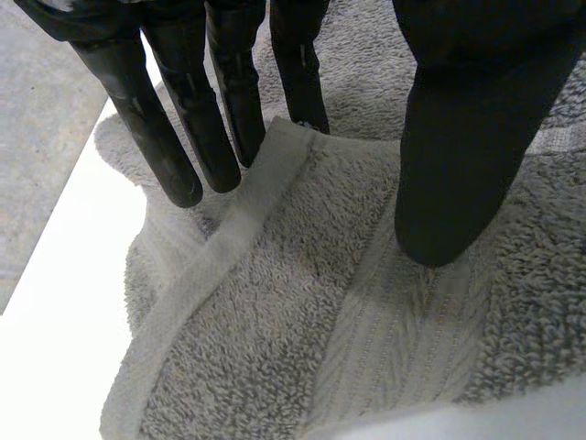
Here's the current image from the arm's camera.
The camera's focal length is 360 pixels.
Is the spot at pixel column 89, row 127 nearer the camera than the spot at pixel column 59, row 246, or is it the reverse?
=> the spot at pixel column 59, row 246
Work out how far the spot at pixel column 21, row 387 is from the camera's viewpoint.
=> 0.357 m
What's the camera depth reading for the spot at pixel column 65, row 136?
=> 0.535 m
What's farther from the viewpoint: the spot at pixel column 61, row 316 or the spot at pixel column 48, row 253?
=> the spot at pixel column 48, row 253
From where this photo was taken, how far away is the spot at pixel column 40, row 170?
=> 0.519 m
